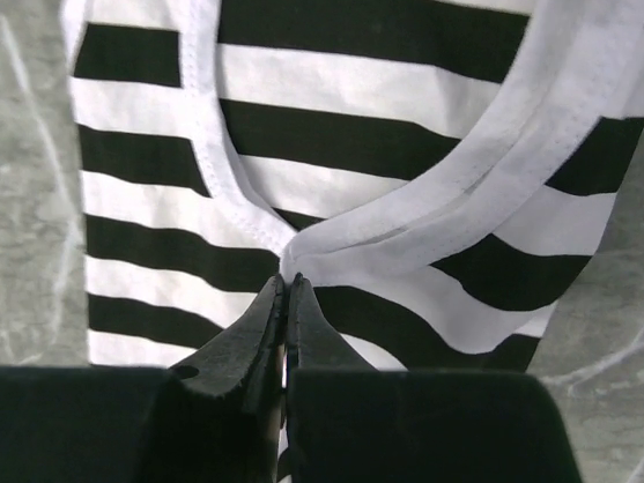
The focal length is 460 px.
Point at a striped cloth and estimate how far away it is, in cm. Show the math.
Pixel: (405, 131)
Opposite edges: (82, 164), (628, 164)
Apparent size = 628 - 82 = 546 px
Actual size ≈ 19.3 cm
Depth = focal length × actual size / apparent size = 460 × 19.3 / 546 = 16.3 cm
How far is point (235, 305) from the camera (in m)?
0.190
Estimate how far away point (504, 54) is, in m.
0.132
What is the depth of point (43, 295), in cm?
23.5
